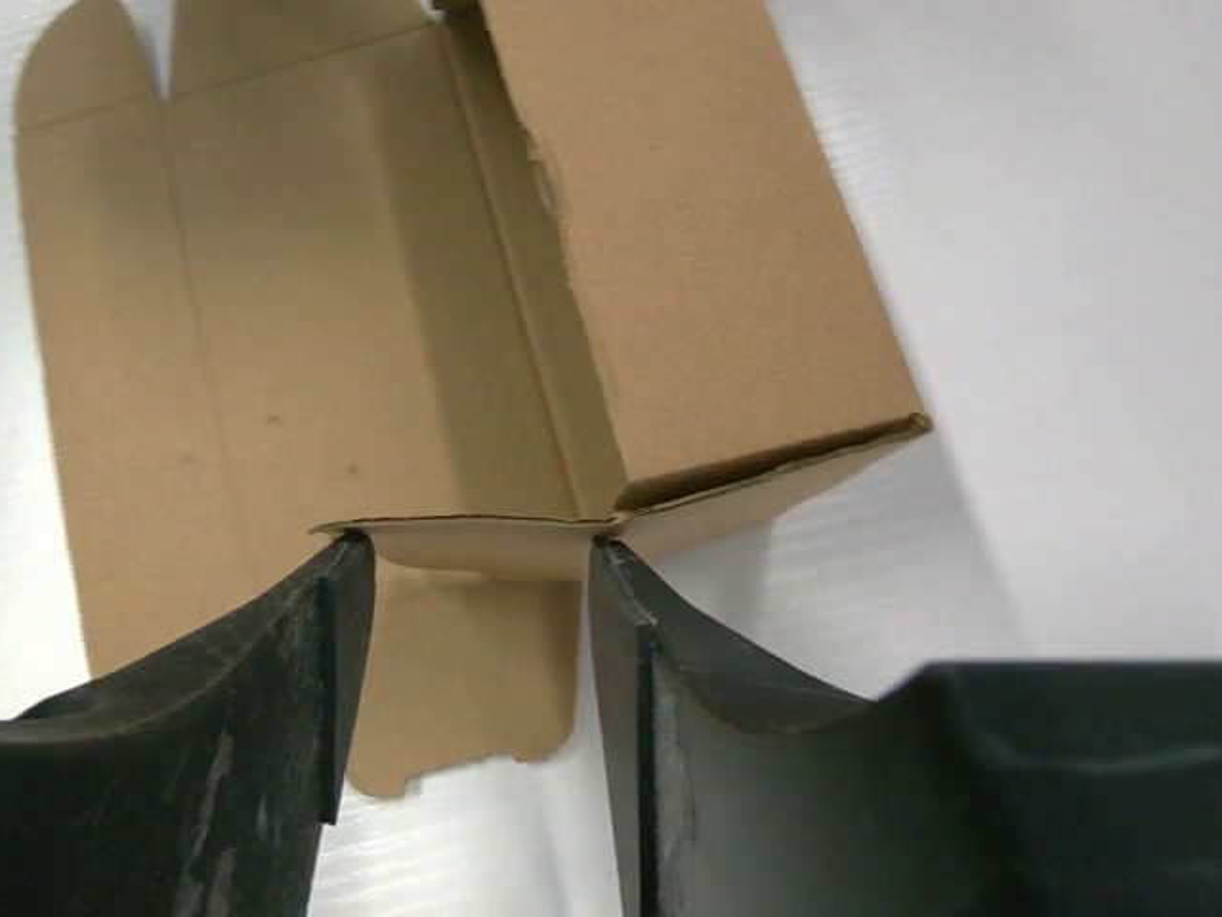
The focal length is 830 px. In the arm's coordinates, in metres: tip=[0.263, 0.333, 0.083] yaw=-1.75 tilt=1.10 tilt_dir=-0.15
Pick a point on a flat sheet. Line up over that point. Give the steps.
Flat sheet: at (243, 344)
Where the gripper would land: (509, 587)
Error right in the picture ≈ -0.079 m
Error up in the picture ≈ 0.071 m
Picture right, in the arm's axes = (cos(yaw), sin(yaw)) = (cos(-1.75), sin(-1.75)) = (-0.178, -0.984)
Picture up, in the arm's axes = (-sin(yaw), cos(yaw)) = (0.984, -0.178)
Move = error right · picture right + error up · picture up = -0.079 · (-0.178, -0.984) + 0.071 · (0.984, -0.178) = (0.084, 0.065) m
Target = tip + move = (0.263, 0.333) + (0.084, 0.065) = (0.347, 0.398) m
Distance to move = √(0.084² + 0.065²) = 0.106 m
Lined up already (within 0.02 m)? 0.106 ≥ 0.02, so no
